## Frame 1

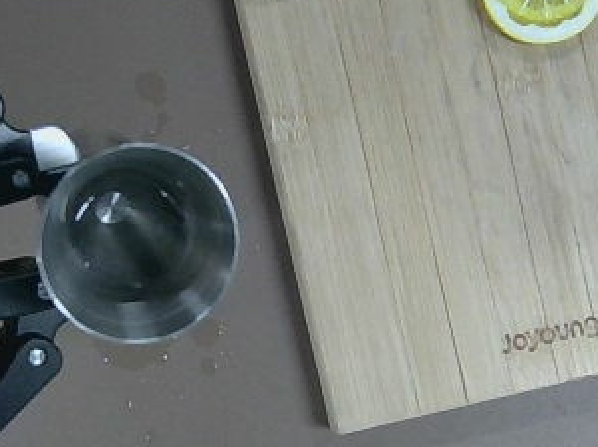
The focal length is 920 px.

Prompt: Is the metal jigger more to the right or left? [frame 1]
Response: Left.

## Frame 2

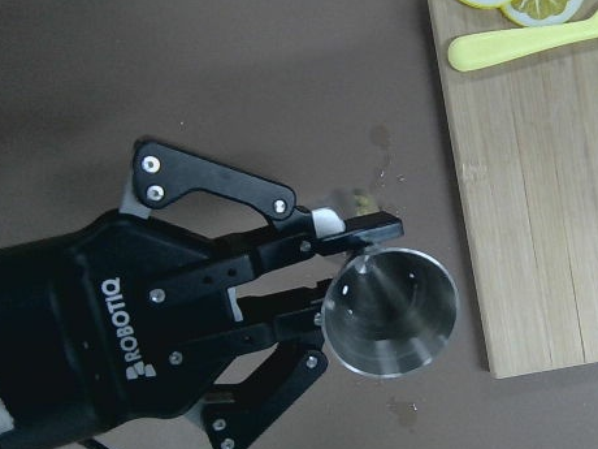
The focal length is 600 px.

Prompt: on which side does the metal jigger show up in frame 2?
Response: Right.

